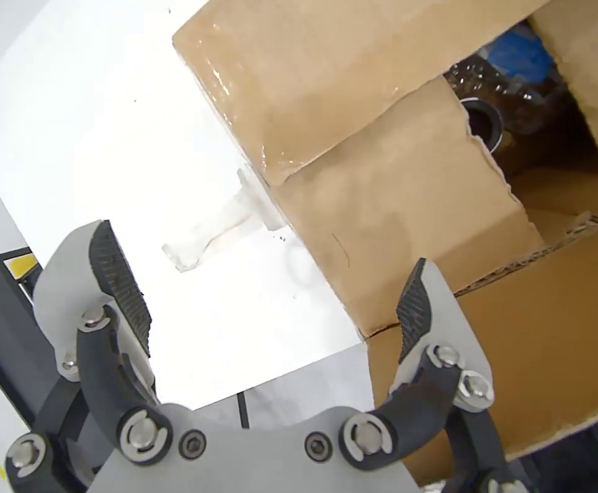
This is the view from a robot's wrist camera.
More than 40 inches between the camera and the surface at [295, 341]? (Y/N)
N.
More than 28 inches between the camera and the surface at [262, 304]? (Y/N)
N.
More than 20 inches between the camera and the surface at [273, 394]? (Y/N)
Y.
More than 30 inches between the camera and the surface at [167, 363]? (Y/N)
N.
More than 4.8 inches between the camera and the surface at [544, 174]? (Y/N)
Y.
More than 30 inches between the camera and the surface at [7, 203]? (Y/N)
N.
